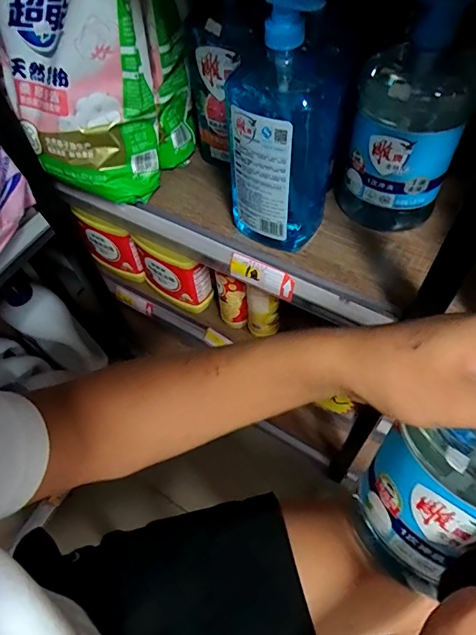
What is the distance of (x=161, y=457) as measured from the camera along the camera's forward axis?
13.08 inches

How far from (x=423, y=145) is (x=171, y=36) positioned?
0.33 metres

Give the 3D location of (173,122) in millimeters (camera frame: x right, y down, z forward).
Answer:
(-95, -284, 618)

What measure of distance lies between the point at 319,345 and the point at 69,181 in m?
0.49

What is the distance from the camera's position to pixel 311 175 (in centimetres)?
47.3

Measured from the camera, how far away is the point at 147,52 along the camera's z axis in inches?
20.32

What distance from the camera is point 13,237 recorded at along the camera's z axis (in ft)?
1.99

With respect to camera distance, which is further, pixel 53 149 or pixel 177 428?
pixel 53 149

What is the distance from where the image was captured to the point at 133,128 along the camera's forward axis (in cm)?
55.0

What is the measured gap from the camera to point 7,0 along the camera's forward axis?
0.48m

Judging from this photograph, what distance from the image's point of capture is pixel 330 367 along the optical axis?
260mm

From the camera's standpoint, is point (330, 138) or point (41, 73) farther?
point (41, 73)

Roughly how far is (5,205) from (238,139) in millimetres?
328

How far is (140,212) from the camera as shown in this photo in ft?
2.07

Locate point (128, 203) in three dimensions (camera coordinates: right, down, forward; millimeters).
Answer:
(-160, -165, 608)

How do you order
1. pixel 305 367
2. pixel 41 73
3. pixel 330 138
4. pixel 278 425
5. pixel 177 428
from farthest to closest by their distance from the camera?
1. pixel 278 425
2. pixel 41 73
3. pixel 330 138
4. pixel 177 428
5. pixel 305 367

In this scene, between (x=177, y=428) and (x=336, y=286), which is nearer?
(x=177, y=428)

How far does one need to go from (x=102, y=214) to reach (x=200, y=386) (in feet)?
1.65

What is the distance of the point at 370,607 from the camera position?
374 mm

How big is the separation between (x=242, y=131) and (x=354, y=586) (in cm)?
44.0

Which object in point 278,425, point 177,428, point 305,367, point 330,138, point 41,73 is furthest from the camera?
point 278,425

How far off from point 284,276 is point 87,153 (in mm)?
307

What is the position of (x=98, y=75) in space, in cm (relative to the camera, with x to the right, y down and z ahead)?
(-16.7, -28.7, 49.7)
